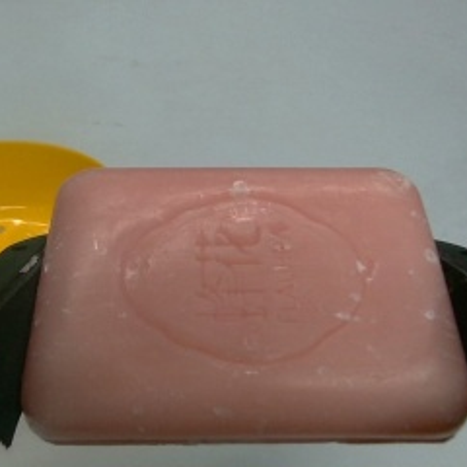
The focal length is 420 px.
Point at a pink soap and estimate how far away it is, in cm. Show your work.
Pixel: (246, 316)
Edge pixels: (37, 306), (448, 306)
Size in pixels = 448 - 37 = 411 px
Real size ≈ 7.0 cm
Depth = focal length × real size / size in pixels = 420 × 7.0 / 411 = 7.2 cm
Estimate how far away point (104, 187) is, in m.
0.077
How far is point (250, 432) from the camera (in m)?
0.063
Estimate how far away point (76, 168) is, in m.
0.183
